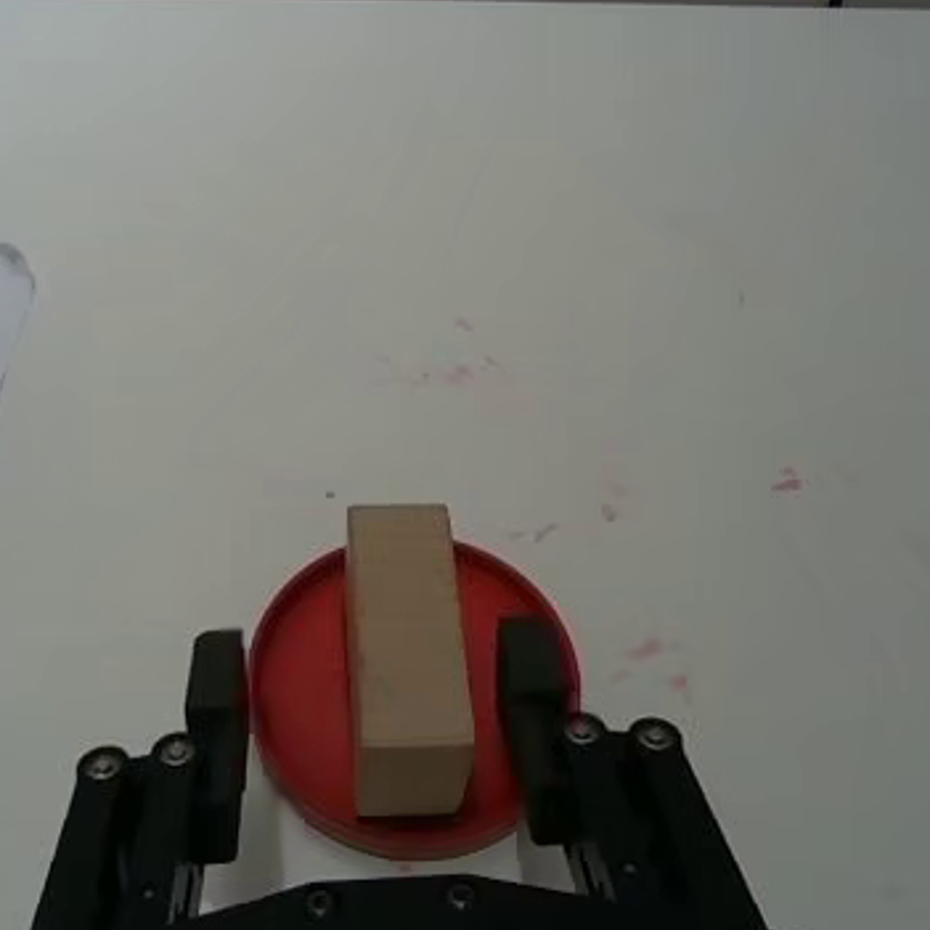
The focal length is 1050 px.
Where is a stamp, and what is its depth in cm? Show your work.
Pixel: (401, 658)
Opposite edges: (400, 504), (418, 814)
Span in the image = sqrt((418 - 400)^2 + (814 - 504)^2) = 311 px
Physical span: about 5.0 cm
Distance from the camera = focal length * physical span / span in the image = 1050 * 5.0 / 311 = 16.9 cm
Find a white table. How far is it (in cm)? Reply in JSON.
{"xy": [692, 234], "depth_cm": 29.5}
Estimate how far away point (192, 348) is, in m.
0.271
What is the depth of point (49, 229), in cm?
30.1
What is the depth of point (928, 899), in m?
0.180
